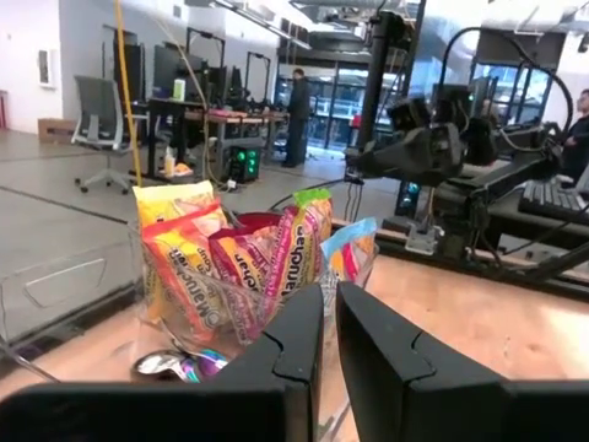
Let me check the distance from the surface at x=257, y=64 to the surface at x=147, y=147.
I get 198 cm.

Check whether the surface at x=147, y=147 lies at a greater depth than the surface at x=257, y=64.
Nope

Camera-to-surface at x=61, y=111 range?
It's 544 cm away.

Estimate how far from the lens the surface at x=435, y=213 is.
The camera is 74 cm from the surface at x=435, y=213.

